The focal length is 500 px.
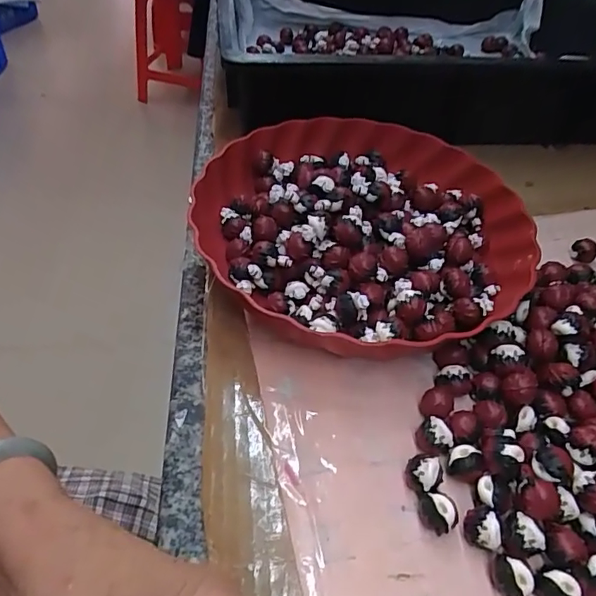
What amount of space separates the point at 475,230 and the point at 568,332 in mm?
108

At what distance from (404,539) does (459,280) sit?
164mm

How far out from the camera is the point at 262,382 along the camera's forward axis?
31.8cm

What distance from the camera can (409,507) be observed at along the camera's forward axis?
0.893ft

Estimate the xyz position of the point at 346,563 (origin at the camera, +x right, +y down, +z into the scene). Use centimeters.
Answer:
(2.4, 13.2, 24.9)

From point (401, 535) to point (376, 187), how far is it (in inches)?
9.08

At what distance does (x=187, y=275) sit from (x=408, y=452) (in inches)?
8.05

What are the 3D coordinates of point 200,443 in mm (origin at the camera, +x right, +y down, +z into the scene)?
(-57, 85, 294)

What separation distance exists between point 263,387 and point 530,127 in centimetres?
42.1

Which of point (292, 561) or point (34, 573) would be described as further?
point (292, 561)

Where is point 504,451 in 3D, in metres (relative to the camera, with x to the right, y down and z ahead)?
(0.109, 0.081, 0.265)

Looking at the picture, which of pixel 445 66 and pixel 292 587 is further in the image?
pixel 445 66

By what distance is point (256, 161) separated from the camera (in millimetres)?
425

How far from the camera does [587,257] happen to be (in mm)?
419

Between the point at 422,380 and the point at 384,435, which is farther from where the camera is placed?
the point at 422,380

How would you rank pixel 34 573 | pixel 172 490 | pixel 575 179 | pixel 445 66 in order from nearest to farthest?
pixel 34 573 < pixel 172 490 < pixel 445 66 < pixel 575 179

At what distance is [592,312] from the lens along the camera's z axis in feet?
1.120

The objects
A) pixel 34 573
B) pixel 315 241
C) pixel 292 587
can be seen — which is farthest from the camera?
pixel 315 241

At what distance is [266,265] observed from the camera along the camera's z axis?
0.351 metres

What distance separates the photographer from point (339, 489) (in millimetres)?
275

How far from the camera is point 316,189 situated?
378mm

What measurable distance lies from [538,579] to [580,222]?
334mm

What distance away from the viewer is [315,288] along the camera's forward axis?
1.146 ft
